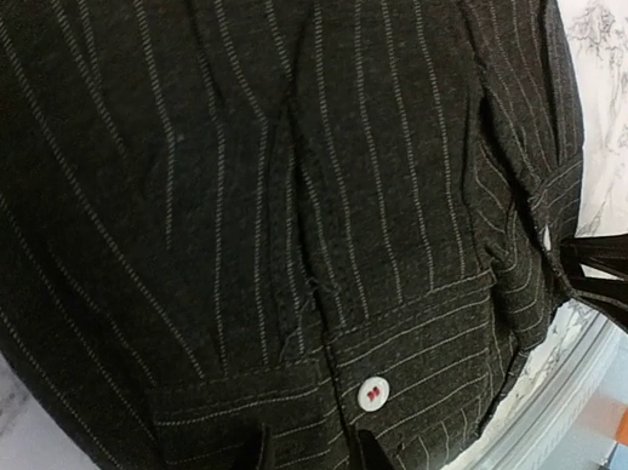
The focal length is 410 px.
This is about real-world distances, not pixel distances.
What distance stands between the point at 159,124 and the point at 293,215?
0.122 feet

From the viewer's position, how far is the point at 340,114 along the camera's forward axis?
0.305ft

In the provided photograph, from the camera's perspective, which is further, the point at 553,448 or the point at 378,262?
the point at 553,448

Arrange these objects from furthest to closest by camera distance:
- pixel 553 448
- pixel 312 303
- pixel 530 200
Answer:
pixel 553 448
pixel 530 200
pixel 312 303

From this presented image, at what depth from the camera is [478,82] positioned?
0.387 ft

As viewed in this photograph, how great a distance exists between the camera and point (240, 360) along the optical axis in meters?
0.094

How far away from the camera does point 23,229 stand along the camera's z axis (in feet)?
0.215

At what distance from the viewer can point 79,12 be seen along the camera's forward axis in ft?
0.200

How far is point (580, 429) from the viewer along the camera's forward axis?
0.339 metres

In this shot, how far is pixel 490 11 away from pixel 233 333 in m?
0.133

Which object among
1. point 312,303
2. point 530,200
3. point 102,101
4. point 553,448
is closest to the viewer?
point 102,101

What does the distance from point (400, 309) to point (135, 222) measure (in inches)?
3.02

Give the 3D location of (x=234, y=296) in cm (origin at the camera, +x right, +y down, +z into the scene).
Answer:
(-1.8, 1.4, 9.1)

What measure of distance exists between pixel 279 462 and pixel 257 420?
1.7 cm

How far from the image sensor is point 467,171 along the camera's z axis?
4.64 inches

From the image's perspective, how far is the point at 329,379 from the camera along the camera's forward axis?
0.108 metres

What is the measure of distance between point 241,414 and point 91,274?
2.00 inches

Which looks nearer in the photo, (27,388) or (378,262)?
(27,388)

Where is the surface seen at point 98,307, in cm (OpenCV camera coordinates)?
(-4.5, 1.5, 7.6)

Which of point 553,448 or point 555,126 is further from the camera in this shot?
point 553,448

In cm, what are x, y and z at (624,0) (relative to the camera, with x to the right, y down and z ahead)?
(27.5, -20.6, 24.7)

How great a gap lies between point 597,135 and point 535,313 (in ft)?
0.482

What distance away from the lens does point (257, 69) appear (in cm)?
8.2
